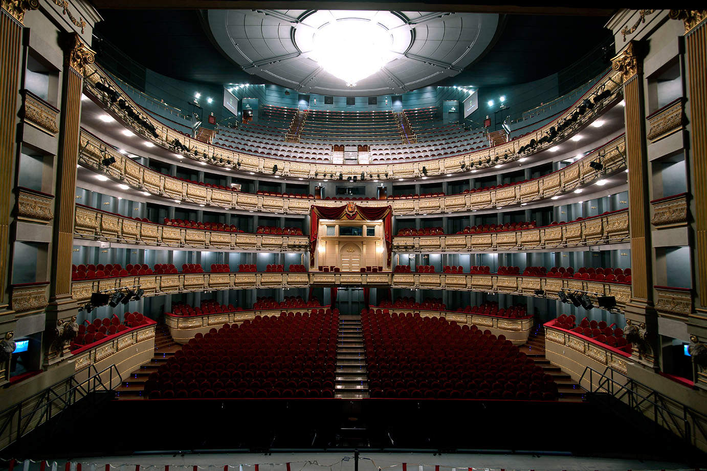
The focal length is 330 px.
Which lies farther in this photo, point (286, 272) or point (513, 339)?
point (286, 272)

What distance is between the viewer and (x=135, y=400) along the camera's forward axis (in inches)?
301

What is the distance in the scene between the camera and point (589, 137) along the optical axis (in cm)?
1336

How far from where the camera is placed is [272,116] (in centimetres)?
2992

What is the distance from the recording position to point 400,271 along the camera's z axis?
67.4 ft

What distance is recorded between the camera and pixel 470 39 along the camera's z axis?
16844 mm

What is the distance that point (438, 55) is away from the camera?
18719 millimetres

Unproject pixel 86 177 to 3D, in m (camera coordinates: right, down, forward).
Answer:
(-9.25, -2.01, 11.61)

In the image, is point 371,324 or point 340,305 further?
point 340,305

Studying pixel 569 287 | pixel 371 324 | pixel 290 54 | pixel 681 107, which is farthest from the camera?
pixel 290 54

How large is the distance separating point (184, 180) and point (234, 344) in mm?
9582

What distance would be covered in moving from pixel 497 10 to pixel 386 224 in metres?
16.3

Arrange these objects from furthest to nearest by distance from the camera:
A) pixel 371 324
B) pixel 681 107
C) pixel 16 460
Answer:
pixel 371 324 > pixel 681 107 > pixel 16 460

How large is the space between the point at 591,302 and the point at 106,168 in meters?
16.1

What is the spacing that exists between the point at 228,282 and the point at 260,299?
296cm

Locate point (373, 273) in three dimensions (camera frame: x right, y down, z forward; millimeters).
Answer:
(1216, 2309, 20141)

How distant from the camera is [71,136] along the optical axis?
7980 millimetres

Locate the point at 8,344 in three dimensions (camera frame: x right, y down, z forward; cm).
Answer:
(-606, 192, 588)

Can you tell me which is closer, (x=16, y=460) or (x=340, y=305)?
(x=16, y=460)

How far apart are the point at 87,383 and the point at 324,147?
22117 millimetres

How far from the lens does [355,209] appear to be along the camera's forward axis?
68.3ft

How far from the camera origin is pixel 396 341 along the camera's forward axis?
39.5 feet

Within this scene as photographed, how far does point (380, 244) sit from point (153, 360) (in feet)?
46.5
